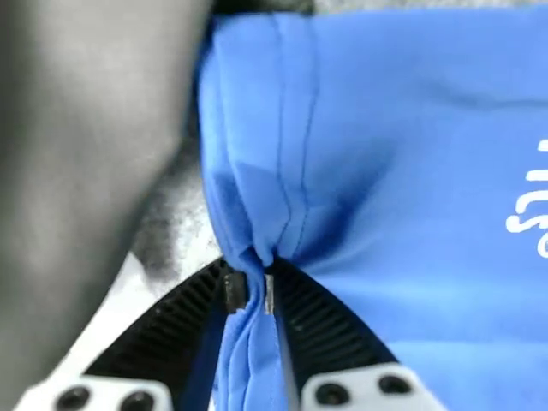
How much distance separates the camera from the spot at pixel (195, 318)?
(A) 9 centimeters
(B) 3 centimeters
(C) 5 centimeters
A
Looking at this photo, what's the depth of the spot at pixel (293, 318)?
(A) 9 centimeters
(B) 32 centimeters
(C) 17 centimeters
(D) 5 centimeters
A
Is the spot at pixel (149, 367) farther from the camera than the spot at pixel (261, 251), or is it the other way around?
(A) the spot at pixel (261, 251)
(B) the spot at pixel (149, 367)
A
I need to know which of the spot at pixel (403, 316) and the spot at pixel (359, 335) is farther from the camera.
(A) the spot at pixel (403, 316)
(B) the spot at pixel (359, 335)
A
